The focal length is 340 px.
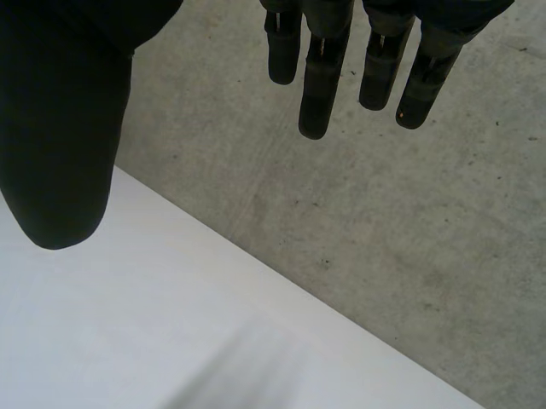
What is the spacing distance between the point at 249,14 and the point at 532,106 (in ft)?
1.809

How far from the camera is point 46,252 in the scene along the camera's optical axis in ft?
1.392

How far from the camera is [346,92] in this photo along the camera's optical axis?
64.6cm

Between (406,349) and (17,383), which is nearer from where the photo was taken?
(17,383)

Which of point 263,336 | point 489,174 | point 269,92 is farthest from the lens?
point 269,92

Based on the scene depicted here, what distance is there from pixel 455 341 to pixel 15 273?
2.267ft

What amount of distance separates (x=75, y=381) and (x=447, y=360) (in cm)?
61.2

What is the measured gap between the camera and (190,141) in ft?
2.526

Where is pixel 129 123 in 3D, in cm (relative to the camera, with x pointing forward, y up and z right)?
(82.4, 19.4, -34.7)

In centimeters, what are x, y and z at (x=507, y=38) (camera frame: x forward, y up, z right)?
(55.2, 27.1, 39.3)

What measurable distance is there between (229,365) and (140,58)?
2.384 ft

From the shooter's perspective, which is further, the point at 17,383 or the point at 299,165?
the point at 299,165

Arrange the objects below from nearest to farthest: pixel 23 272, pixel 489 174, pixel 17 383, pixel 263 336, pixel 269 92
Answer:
pixel 17 383
pixel 23 272
pixel 263 336
pixel 489 174
pixel 269 92

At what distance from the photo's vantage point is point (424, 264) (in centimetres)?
62.0

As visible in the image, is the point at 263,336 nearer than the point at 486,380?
Yes

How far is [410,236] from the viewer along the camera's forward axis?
0.625 meters

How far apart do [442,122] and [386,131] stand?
0.310ft

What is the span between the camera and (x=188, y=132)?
771 millimetres

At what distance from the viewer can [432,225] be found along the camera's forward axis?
61.0 cm

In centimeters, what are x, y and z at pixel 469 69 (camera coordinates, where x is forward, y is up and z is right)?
(57.3, 22.8, 34.4)

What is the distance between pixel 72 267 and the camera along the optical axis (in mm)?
419

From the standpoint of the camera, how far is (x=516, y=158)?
22.00 inches

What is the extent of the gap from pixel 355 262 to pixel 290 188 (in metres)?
0.196
